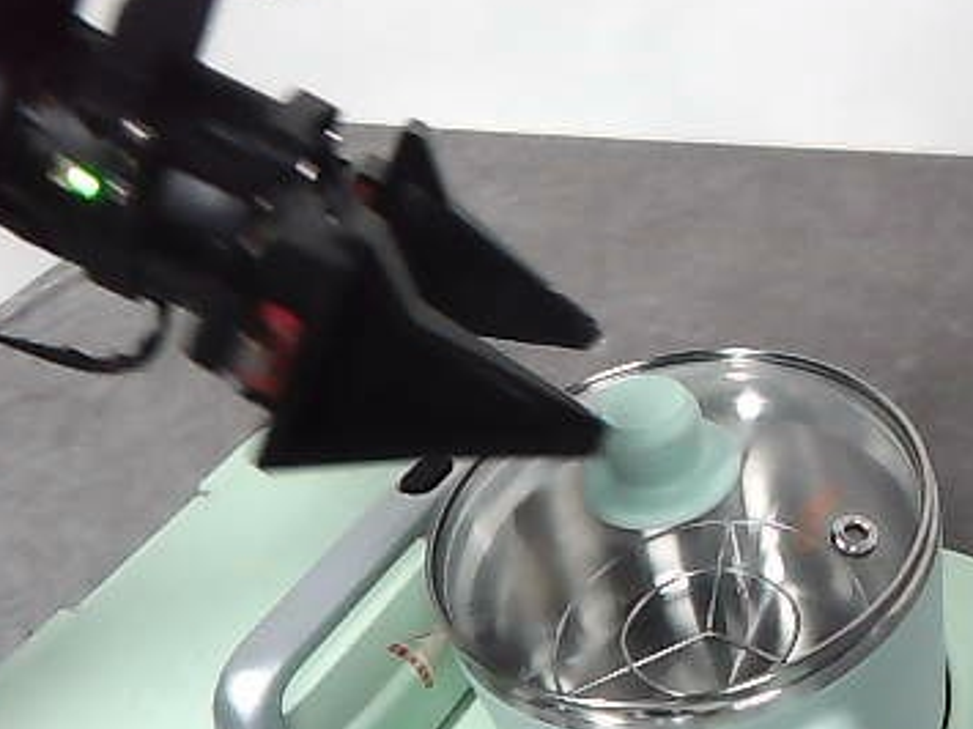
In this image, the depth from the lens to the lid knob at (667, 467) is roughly 36 centimetres.
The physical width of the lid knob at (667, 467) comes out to 4 centimetres.
